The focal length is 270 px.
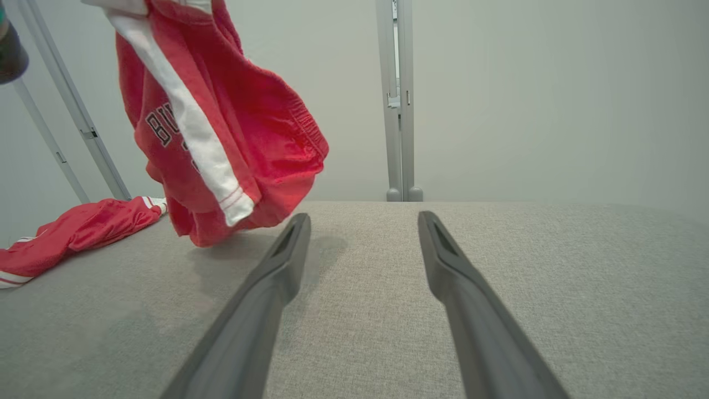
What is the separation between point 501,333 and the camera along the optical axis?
0.204 ft

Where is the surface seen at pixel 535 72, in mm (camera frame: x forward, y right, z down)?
(540, 367, -255)

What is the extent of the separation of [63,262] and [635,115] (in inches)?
40.87

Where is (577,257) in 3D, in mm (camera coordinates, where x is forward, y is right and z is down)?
(275, 231, 61)

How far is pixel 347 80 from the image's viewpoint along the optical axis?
0.62m

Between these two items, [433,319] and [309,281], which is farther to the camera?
[309,281]

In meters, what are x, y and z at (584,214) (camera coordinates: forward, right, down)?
(0.345, 0.298, 0.021)

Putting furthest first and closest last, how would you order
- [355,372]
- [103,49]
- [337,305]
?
[103,49] > [337,305] > [355,372]

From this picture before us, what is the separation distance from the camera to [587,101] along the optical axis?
541 mm

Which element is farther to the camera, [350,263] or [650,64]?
[650,64]

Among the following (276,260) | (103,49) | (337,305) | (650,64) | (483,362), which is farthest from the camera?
(103,49)

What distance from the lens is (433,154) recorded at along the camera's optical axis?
67.1cm

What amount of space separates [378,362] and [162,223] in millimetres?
428

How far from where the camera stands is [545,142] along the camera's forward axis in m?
0.60

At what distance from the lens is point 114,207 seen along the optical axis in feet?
1.47

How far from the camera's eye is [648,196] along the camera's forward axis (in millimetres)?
597

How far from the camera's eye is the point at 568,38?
499 millimetres

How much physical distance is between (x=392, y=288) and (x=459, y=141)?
1.601ft

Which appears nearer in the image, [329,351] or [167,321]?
[329,351]

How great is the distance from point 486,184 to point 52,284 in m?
0.81

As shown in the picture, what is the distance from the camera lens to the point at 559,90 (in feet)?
1.79

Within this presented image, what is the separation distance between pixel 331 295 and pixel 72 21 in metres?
1.02

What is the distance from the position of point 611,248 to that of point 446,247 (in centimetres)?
31.4
